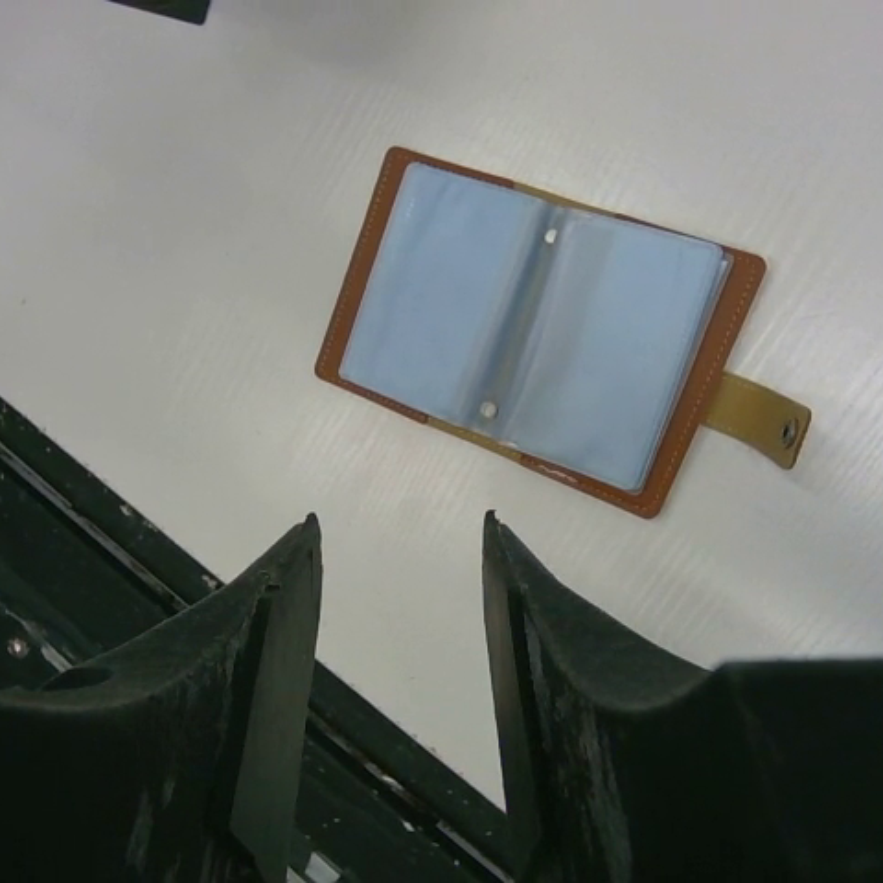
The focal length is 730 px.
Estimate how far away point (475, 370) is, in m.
0.291
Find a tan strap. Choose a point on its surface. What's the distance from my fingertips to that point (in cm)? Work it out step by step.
Where the fingertips would meet: pixel (400, 541), depth ≈ 14.9 cm
Tan strap: pixel (762, 418), depth ≈ 25.6 cm
Forward = object depth − fingertip depth = 25.6 − 14.9 = 10.7 cm
Right of the fingertips ≈ 12.5 cm
Down from the fingertips ≈ -2.9 cm
Distance = √(forward² + right² + down²) = √(10.7² + 12.5² + (-2.9)²) = 16.7 cm
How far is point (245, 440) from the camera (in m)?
0.341
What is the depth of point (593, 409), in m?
0.273
